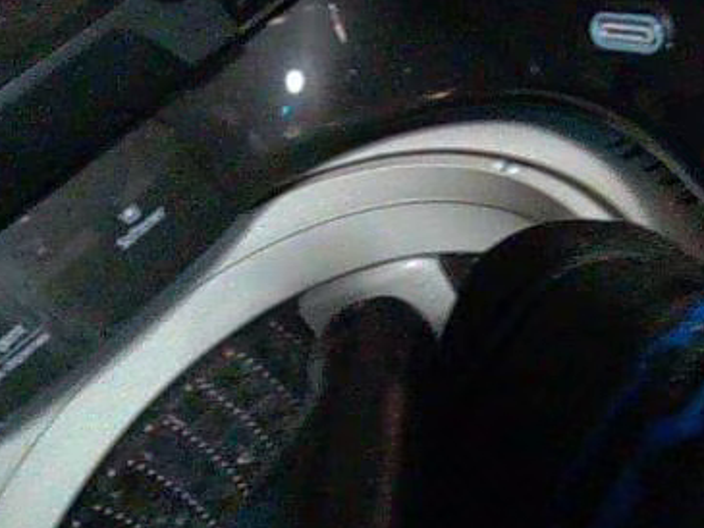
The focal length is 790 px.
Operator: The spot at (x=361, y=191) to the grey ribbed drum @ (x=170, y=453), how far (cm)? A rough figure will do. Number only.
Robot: 23
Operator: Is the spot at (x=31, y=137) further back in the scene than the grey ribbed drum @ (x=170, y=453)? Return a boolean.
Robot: false
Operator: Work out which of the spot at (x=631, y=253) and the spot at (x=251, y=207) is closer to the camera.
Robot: spot at (x=631, y=253)
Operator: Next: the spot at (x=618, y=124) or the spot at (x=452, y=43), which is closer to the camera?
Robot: spot at (x=618, y=124)
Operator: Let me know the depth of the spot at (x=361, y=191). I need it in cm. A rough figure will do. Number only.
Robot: 49
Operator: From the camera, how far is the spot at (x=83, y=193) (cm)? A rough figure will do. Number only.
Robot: 40
